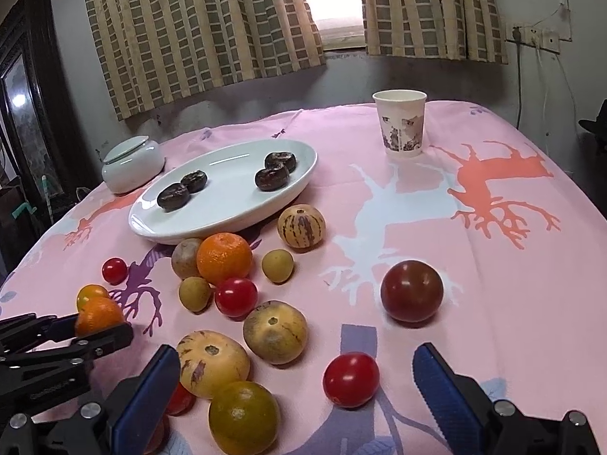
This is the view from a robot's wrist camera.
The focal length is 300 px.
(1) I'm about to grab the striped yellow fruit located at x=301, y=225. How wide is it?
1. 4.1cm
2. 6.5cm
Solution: 1
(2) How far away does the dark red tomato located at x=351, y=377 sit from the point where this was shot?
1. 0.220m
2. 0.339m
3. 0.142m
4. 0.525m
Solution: 3
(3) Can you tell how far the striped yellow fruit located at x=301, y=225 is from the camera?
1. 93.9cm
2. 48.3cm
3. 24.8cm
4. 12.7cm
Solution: 3
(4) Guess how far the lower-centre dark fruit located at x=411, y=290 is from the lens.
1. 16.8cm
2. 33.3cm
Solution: 1
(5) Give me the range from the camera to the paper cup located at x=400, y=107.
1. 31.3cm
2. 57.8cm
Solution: 1
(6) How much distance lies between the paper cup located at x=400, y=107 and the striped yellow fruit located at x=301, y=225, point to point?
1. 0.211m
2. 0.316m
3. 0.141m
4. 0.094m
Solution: 1
